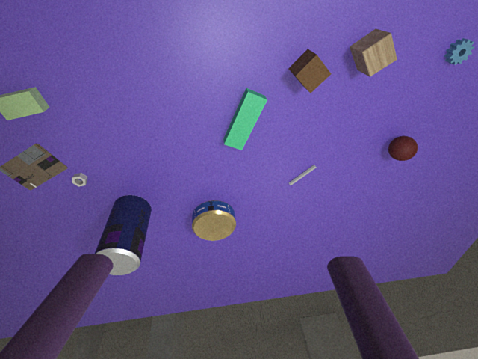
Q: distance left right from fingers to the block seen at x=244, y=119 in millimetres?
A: Right: 9 mm
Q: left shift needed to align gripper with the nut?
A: Yes
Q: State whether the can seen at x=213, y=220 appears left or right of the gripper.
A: Left
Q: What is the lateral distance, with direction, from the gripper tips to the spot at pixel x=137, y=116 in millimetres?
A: Left: 145 mm
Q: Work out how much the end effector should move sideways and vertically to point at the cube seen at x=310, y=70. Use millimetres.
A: Right: 92 mm and up: 57 mm
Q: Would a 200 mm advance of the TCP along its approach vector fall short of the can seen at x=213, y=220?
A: Yes
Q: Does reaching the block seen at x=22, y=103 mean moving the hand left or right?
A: Left
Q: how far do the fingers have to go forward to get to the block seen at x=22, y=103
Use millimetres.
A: 247 mm
